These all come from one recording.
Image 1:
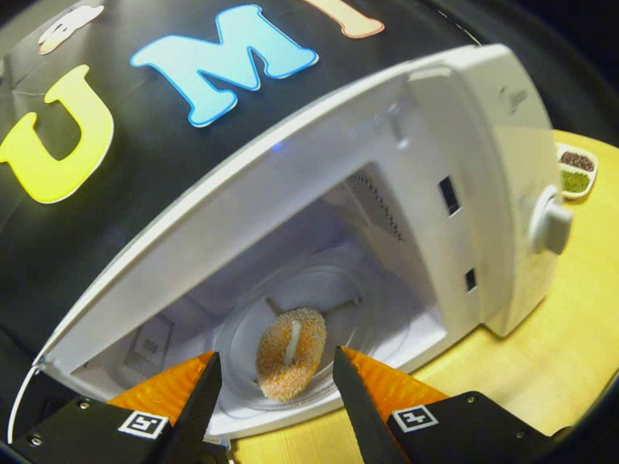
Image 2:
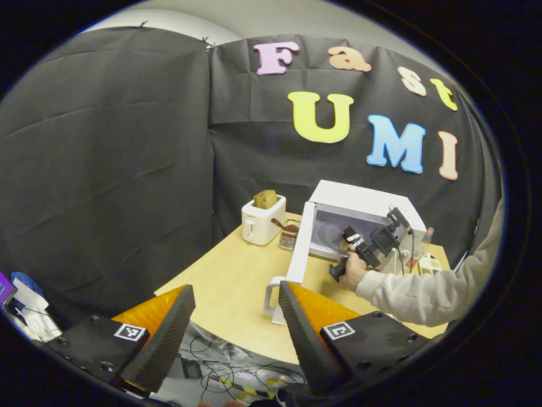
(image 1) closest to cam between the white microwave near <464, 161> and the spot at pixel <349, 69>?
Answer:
The closer one is the white microwave near <464, 161>.
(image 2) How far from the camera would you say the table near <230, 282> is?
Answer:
549 mm from the camera.
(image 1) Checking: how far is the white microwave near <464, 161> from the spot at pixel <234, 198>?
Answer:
About 111 mm, straight-line.
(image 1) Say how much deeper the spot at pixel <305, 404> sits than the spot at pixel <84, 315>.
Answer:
About 100 mm further away.
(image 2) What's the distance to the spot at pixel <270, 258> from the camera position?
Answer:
689 mm, roughly.
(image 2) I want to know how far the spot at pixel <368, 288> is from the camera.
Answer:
Roughly 298 mm from the viewpoint.
